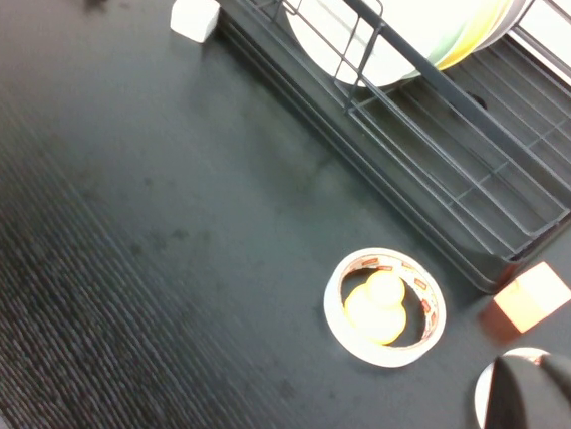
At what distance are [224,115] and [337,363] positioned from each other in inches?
9.74

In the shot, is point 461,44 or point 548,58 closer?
point 461,44

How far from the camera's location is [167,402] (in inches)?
15.81

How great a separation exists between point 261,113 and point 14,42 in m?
0.220

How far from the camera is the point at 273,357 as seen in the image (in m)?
0.437

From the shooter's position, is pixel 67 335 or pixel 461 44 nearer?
pixel 67 335

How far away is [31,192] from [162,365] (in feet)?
0.553

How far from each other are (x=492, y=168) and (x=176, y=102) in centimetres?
30.6

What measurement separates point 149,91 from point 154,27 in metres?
0.081

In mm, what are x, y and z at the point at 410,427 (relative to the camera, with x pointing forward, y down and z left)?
(428, 151, -89)

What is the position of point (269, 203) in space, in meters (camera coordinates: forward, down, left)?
(0.517, -0.009, 0.014)

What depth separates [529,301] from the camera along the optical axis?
1.551 ft

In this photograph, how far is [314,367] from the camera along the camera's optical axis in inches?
17.32

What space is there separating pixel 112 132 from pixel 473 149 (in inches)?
13.33

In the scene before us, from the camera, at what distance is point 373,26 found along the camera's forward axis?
493 millimetres

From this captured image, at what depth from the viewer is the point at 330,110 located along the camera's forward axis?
0.568 m

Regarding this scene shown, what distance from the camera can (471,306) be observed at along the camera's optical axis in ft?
1.645

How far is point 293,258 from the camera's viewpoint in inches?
19.35

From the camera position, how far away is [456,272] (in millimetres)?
518

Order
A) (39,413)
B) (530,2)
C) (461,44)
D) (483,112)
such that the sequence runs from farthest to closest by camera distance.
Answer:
(530,2) → (461,44) → (483,112) → (39,413)

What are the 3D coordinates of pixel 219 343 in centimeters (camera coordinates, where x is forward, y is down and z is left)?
(43.4, 9.2, 4.7)

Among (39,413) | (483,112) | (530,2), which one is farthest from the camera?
(530,2)
